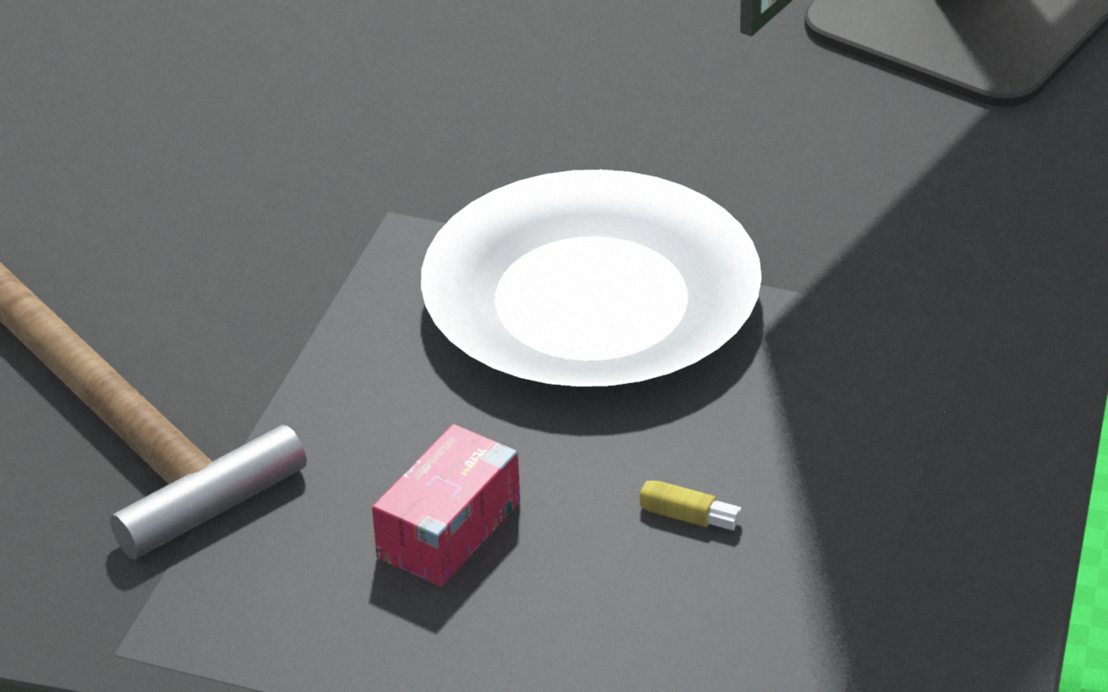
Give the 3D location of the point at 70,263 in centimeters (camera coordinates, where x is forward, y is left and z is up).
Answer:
(175.2, 29.1, 5.0)

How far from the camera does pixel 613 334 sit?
1.683 meters

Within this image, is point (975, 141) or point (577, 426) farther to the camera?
point (975, 141)

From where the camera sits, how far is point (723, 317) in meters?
1.673

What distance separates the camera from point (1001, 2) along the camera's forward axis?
1920 millimetres

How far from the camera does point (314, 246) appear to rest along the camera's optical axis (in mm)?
1758

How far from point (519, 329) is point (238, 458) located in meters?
0.200

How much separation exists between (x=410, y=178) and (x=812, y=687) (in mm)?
484

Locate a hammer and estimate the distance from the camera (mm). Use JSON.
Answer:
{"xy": [148, 433], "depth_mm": 1599}

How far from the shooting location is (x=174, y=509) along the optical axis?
155.4 cm

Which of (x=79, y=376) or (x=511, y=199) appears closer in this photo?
(x=79, y=376)

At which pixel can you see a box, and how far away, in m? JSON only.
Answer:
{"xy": [447, 504], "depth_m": 1.529}

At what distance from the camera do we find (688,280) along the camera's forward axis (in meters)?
1.717

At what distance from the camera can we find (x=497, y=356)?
5.414ft

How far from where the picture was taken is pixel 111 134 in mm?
1850

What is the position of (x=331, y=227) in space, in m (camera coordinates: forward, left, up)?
(1.772, 0.136, 0.073)

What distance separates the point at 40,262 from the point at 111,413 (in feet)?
0.568

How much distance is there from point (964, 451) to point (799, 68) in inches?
14.69
